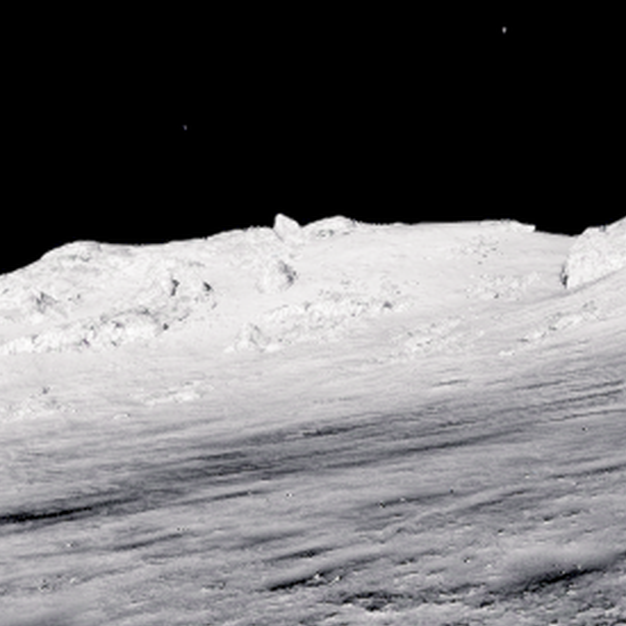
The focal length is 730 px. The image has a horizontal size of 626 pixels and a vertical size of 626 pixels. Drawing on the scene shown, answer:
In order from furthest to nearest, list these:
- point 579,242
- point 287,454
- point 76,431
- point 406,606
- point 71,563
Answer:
1. point 579,242
2. point 76,431
3. point 287,454
4. point 71,563
5. point 406,606

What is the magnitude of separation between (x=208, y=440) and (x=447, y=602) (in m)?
22.9

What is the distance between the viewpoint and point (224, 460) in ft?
65.6

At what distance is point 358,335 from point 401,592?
134ft

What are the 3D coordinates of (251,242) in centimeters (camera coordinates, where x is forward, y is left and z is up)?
(7289, 555, 724)

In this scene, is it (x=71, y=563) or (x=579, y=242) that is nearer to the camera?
(x=71, y=563)

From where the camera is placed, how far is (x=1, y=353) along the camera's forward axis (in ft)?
178

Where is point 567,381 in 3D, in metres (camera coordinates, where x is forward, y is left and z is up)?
(24.66, -8.90, -2.32)

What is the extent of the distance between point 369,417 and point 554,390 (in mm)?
6326

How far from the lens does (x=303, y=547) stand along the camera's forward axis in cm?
763

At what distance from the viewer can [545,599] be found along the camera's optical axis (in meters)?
4.51

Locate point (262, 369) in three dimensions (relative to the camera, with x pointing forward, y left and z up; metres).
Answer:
(43.62, 2.53, -3.02)

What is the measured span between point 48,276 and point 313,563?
218 feet

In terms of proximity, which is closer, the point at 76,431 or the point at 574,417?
the point at 574,417

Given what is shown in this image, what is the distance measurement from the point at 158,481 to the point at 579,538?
13.2 meters

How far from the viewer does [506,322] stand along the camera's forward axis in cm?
4092

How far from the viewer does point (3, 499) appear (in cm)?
2068

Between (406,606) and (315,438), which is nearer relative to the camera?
(406,606)

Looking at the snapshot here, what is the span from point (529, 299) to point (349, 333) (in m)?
11.6

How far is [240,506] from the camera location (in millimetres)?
11249

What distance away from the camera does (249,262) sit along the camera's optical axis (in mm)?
65491

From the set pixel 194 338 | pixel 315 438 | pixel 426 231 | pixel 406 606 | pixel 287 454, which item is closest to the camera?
pixel 406 606

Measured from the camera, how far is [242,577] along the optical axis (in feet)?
22.7
